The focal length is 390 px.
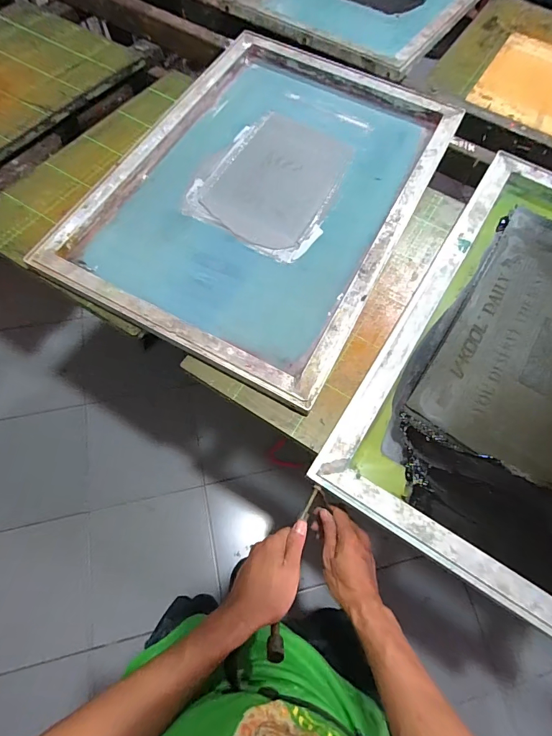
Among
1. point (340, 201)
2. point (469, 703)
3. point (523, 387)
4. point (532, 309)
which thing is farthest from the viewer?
point (469, 703)

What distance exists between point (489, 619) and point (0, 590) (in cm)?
164.2

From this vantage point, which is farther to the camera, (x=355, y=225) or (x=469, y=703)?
(x=469, y=703)

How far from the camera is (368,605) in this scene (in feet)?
1.599

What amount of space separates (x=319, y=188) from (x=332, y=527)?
0.614m

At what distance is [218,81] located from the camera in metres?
0.860

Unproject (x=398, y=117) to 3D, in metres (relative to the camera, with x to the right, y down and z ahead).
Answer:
(0.272, -0.557, 0.857)

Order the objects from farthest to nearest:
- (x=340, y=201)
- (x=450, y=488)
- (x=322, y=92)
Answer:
(x=322, y=92), (x=340, y=201), (x=450, y=488)

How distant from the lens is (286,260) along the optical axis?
69.0 centimetres

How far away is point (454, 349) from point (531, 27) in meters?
1.348

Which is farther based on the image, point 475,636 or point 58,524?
point 58,524

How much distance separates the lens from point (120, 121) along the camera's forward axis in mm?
876

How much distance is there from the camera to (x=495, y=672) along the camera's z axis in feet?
4.085

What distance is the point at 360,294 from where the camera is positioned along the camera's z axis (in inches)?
24.88

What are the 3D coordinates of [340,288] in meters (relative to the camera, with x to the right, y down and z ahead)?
(0.111, -0.137, 0.661)

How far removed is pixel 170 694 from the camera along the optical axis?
34.8 centimetres

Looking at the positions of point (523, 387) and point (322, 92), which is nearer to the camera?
point (523, 387)

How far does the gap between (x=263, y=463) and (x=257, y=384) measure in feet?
3.206

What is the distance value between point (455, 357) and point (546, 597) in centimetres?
33.5

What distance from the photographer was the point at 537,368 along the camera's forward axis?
0.616 metres

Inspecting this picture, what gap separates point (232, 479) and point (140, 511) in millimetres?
360

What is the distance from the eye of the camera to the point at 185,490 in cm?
147.3

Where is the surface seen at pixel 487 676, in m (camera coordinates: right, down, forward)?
(0.683, 0.996, 1.243)
